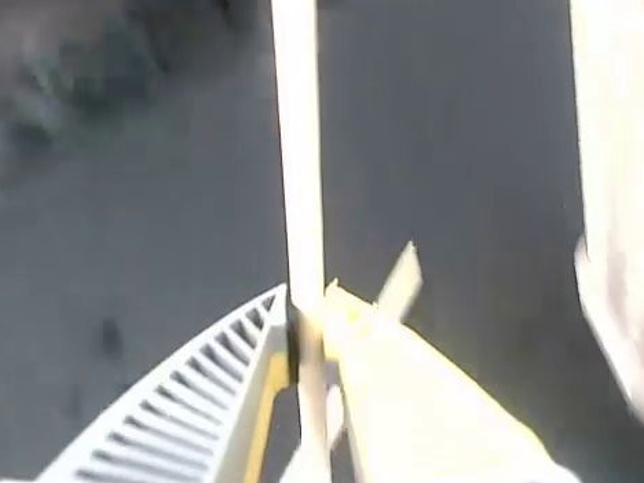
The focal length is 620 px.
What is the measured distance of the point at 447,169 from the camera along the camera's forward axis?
31.4cm

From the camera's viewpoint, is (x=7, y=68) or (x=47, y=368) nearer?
(x=47, y=368)

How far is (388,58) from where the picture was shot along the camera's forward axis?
1.212 feet

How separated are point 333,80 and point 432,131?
0.08 metres

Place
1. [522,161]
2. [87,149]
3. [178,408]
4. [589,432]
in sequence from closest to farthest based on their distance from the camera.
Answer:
1. [178,408]
2. [589,432]
3. [522,161]
4. [87,149]

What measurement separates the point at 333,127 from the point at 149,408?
0.28 m

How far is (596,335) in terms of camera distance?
0.25 meters

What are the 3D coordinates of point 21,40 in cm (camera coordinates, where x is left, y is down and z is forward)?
(29.0, -19.4, 59.9)

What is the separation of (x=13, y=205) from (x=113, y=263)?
111 mm

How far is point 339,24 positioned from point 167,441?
361 mm

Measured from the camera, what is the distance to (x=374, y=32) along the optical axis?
0.39m

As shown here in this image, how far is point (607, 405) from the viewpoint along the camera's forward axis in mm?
237

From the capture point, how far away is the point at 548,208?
0.29m

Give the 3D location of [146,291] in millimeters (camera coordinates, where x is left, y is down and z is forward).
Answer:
(94, 26, 341)

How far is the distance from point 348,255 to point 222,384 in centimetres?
21.3

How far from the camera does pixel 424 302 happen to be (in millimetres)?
283

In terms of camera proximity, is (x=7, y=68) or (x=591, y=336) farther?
(x=7, y=68)

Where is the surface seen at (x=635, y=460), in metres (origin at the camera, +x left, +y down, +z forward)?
(-0.110, 0.077, 0.225)

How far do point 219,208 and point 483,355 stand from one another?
169 millimetres

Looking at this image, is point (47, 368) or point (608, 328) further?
point (47, 368)

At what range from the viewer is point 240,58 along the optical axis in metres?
0.42

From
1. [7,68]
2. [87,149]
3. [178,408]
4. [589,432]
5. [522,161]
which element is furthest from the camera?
[7,68]

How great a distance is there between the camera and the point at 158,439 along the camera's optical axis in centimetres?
8.8
